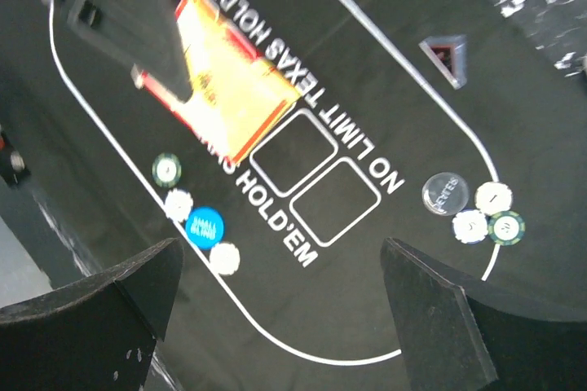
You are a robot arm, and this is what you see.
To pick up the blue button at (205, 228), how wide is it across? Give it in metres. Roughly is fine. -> ~0.05 m
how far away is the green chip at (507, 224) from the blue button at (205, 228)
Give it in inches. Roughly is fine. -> ~14 in
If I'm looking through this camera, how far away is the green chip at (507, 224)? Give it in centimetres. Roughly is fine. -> ~40 cm
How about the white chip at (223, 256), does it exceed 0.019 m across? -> Yes
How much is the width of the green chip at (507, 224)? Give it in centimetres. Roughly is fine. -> ~4 cm
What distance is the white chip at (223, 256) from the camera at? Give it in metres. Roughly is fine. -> ~0.44 m
